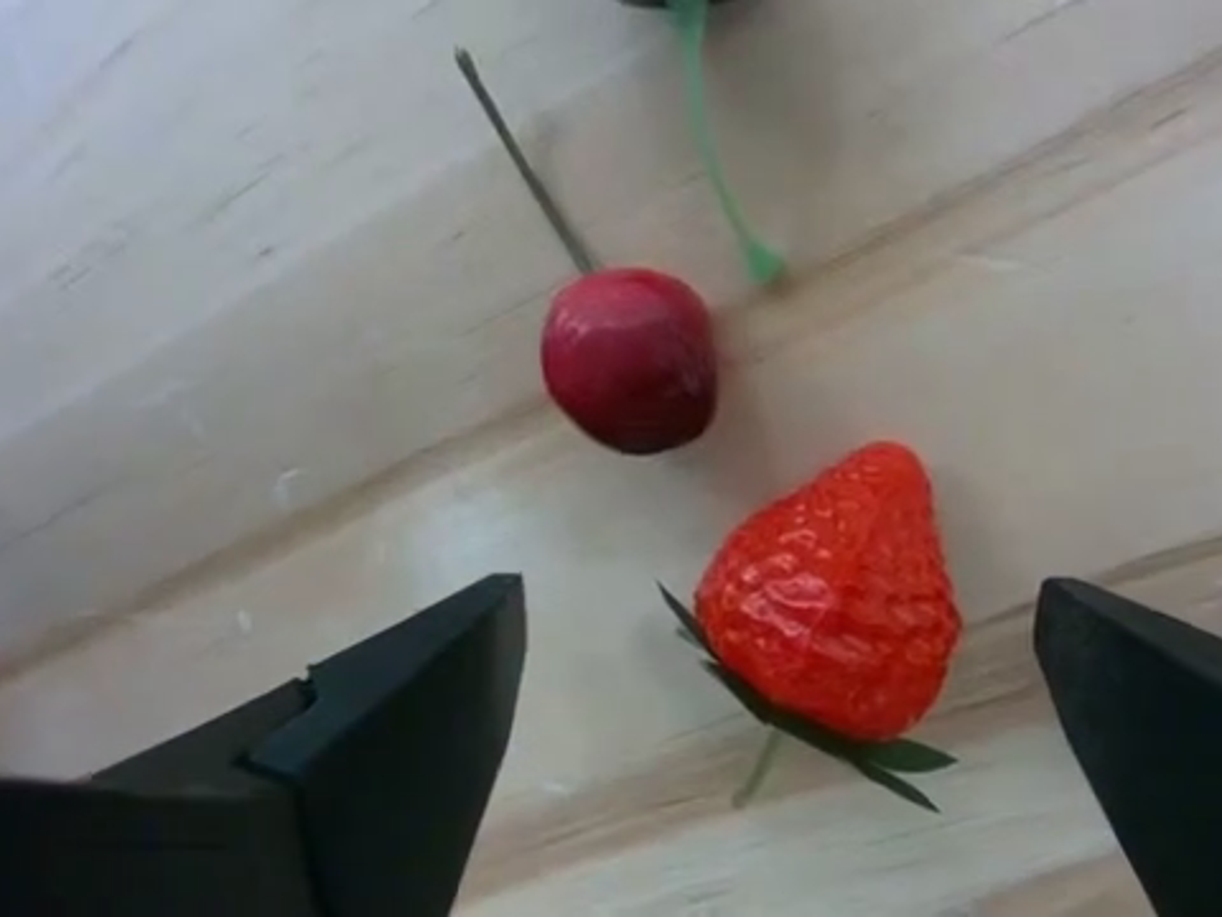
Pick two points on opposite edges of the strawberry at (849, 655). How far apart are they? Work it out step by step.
Actual size ≈ 2.7 cm
Edges: (769, 722), (949, 572)
Size in the image = √((949 - 769)² + (722 - 572)²) = 234 px
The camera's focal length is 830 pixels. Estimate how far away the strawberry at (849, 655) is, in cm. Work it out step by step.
Depth = focal length · actual size / size in the image = 830 · 2.7 / 234 = 9.6 cm
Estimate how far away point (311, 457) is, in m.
0.122
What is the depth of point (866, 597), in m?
0.090
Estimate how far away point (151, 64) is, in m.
0.107
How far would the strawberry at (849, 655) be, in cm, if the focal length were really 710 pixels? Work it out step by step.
Depth = focal length · actual size / size in the image = 710 · 2.7 / 234 = 8.2 cm
